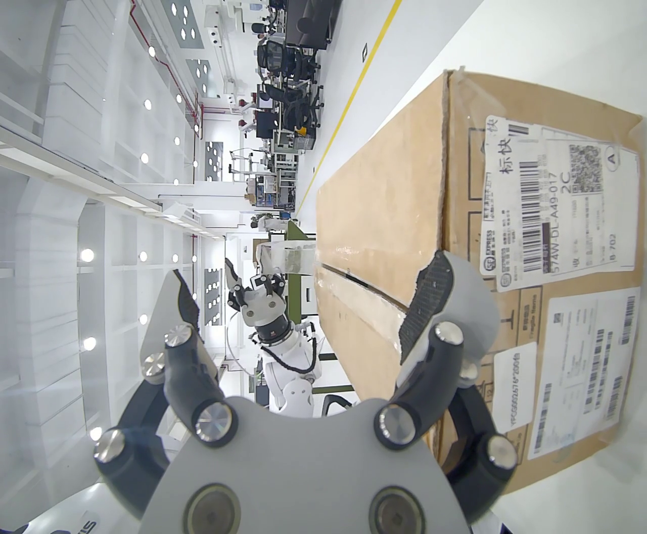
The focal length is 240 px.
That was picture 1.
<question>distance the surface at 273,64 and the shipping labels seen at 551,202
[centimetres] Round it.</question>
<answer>Around 442cm.</answer>
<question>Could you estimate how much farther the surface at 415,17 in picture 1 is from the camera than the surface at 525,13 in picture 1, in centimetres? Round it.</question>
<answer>Around 113cm.</answer>
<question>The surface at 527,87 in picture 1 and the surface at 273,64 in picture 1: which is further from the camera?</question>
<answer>The surface at 273,64 in picture 1.</answer>
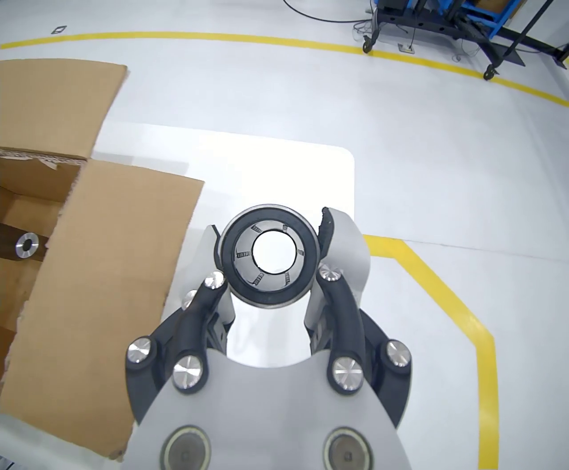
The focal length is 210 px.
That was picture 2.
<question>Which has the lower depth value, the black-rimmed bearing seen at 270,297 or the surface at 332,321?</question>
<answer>The surface at 332,321.</answer>
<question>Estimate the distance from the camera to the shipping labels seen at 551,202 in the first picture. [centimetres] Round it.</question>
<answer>Around 11cm.</answer>
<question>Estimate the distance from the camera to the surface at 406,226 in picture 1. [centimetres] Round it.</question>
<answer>Around 13cm.</answer>
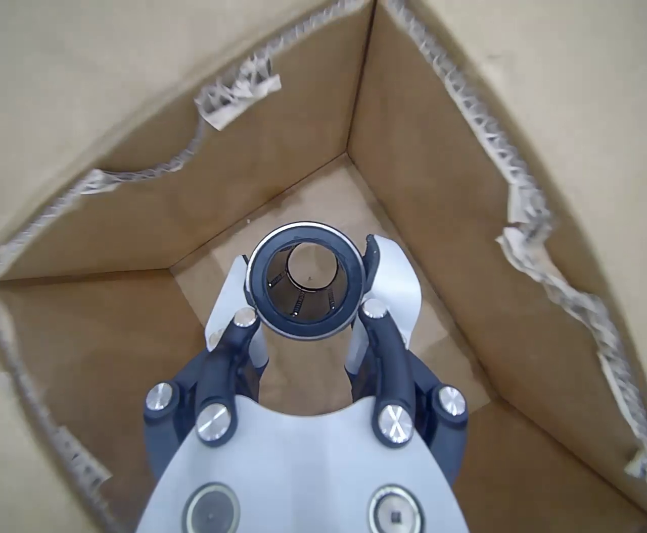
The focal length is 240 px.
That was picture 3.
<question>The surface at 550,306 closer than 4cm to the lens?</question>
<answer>No.</answer>
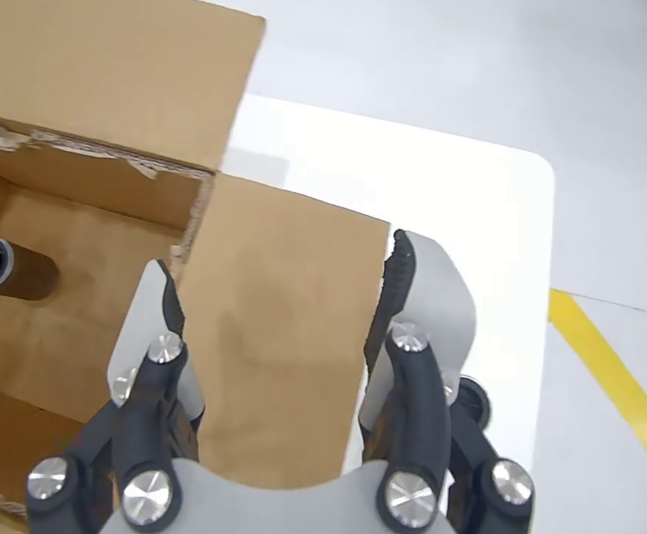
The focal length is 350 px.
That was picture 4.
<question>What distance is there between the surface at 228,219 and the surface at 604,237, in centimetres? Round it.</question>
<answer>Around 122cm.</answer>
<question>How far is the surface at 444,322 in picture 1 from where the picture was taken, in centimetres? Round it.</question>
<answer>Around 7cm.</answer>
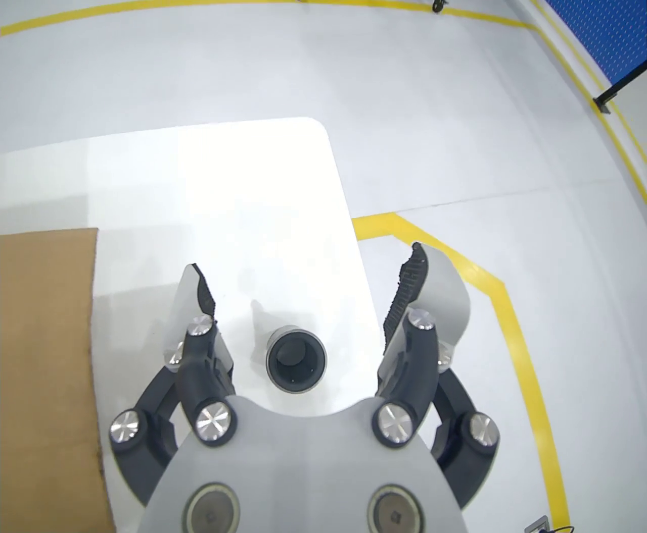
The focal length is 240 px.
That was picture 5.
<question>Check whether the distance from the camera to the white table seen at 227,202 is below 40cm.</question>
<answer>Yes.</answer>
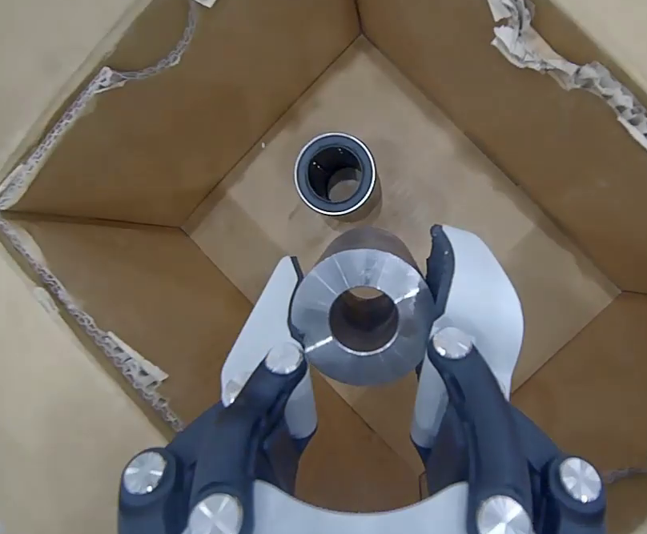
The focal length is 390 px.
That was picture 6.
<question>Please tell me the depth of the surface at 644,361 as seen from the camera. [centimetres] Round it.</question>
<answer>Around 19cm.</answer>
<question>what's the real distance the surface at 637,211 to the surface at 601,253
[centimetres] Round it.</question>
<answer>Around 8cm.</answer>
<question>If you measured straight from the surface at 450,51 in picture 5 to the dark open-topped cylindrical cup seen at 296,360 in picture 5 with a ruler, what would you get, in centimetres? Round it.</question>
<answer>Around 201cm.</answer>
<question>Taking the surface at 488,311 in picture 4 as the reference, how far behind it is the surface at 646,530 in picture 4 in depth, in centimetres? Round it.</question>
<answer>Around 46cm.</answer>
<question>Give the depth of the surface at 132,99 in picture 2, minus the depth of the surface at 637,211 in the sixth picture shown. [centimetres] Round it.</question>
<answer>108cm.</answer>
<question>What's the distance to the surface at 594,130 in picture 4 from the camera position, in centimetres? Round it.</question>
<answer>Around 117cm.</answer>
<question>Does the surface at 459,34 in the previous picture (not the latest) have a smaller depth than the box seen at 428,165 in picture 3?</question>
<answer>No.</answer>
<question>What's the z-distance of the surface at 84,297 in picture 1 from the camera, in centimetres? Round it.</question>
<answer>Around 400cm.</answer>
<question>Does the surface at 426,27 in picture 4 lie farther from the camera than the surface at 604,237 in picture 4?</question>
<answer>Yes.</answer>
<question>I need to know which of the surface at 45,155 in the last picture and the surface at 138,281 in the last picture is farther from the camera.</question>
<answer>The surface at 138,281 in the last picture.</answer>
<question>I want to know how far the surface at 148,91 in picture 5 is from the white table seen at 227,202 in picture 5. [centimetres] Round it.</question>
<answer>Around 113cm.</answer>
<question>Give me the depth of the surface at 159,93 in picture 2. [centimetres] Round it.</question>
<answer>Around 127cm.</answer>
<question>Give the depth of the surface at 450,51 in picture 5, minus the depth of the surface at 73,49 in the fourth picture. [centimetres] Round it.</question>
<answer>118cm.</answer>
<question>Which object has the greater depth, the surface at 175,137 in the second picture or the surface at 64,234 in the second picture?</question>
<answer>The surface at 175,137 in the second picture.</answer>
